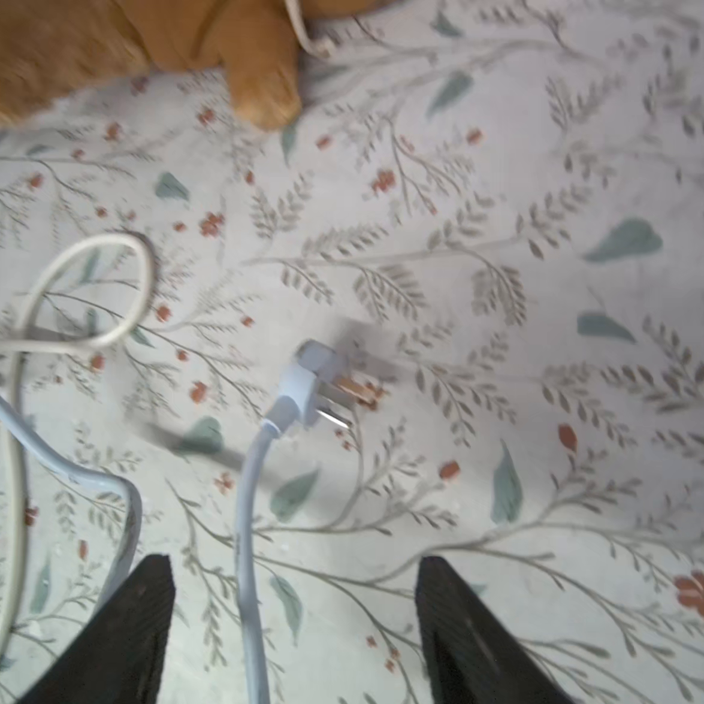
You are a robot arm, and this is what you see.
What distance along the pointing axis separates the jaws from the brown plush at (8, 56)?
202 millimeters.
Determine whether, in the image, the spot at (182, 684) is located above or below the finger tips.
Below.
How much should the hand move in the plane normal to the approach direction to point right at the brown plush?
Left 159 millimeters and up 125 millimeters.
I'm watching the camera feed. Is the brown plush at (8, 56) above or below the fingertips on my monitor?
Above.
